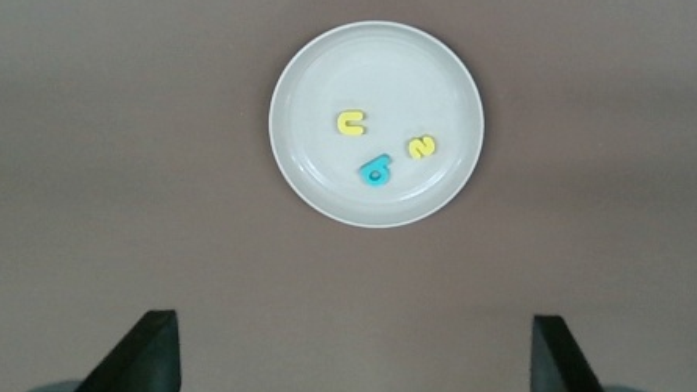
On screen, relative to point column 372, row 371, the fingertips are higher.
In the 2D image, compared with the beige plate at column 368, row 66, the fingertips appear lower.
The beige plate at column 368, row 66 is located 414 mm from the end effector's fingertips.
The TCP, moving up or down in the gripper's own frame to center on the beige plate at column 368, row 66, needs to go 52 mm up.
